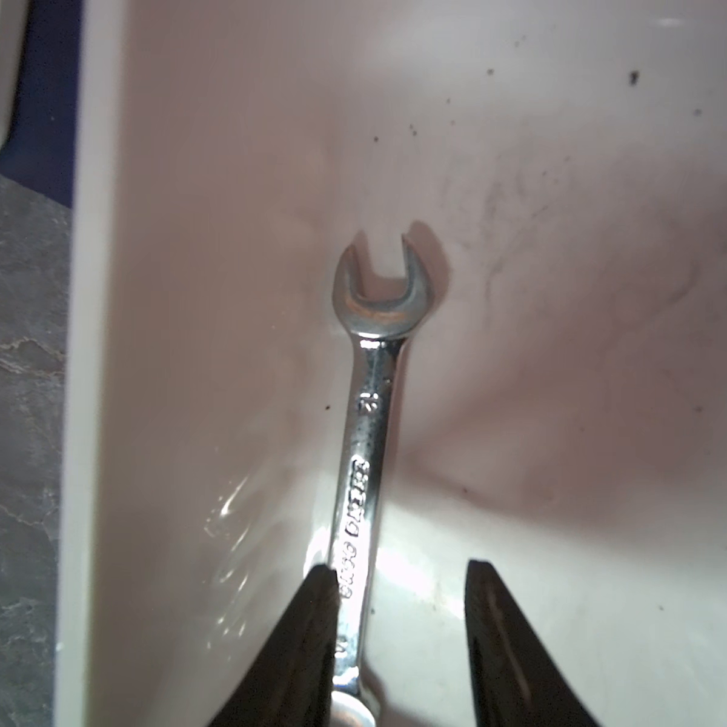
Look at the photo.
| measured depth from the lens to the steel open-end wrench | 0.110 metres. |
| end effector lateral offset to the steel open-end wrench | Left by 0.005 metres. |
